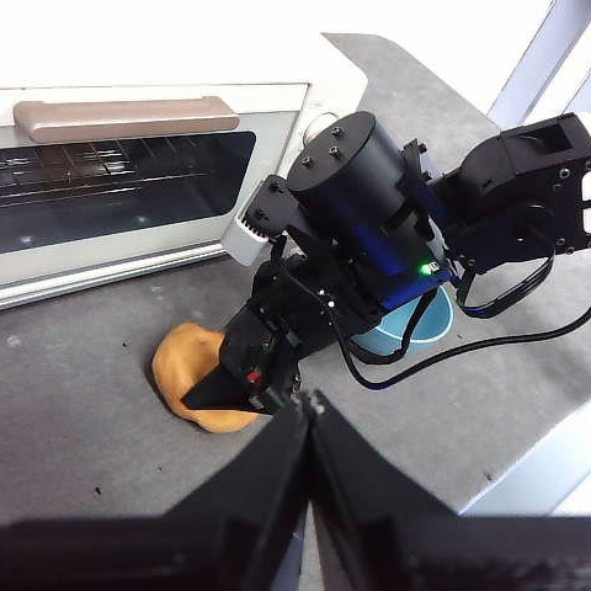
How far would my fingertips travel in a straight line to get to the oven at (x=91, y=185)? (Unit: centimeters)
roughly 32.6 centimeters
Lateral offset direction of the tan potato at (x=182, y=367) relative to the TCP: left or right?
left
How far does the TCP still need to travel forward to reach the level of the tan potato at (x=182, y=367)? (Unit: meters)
roughly 0.252 meters
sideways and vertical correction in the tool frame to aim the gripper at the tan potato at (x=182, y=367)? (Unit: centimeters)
9.1 centimeters to the left / 11.7 centimeters down
